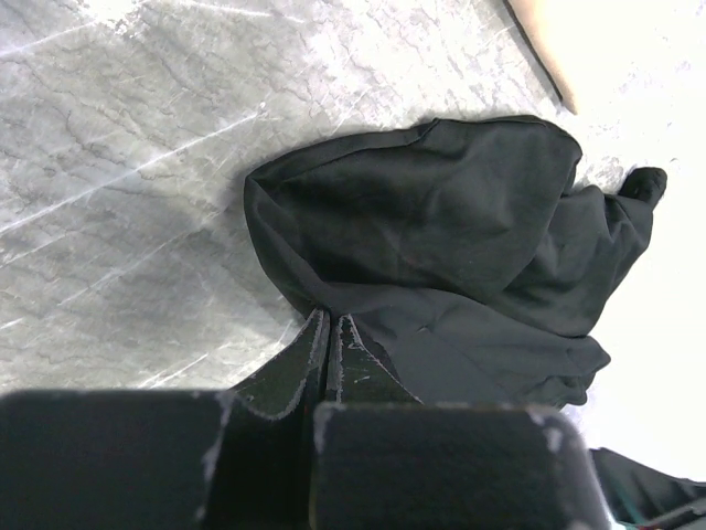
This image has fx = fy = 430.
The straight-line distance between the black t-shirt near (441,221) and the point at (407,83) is 8.8 centimeters.
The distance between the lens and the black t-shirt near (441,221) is 27.7 centimeters.
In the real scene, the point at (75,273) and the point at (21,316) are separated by 2.7 centimeters, point to point.
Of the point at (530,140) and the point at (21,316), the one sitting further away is the point at (530,140).
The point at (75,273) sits 18.2 centimeters from the camera.
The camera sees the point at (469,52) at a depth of 24.3 centimeters.
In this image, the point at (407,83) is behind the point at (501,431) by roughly 19.9 centimeters.
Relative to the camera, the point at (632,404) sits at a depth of 88.8 centimeters.
